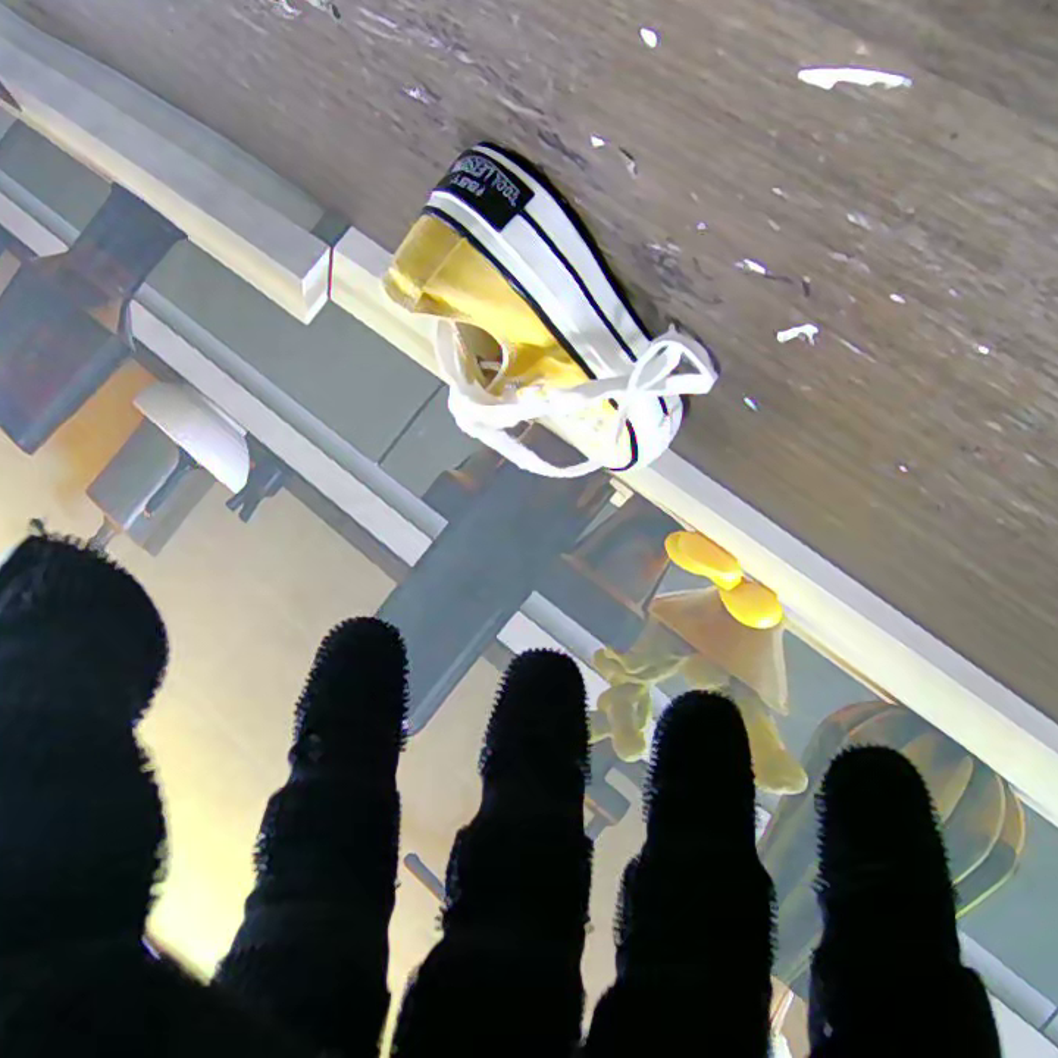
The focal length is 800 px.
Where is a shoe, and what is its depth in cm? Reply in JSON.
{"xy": [550, 357], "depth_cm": 35.2}
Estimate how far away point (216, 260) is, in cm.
71.1
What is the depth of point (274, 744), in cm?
64.2
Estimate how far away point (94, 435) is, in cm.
72.4
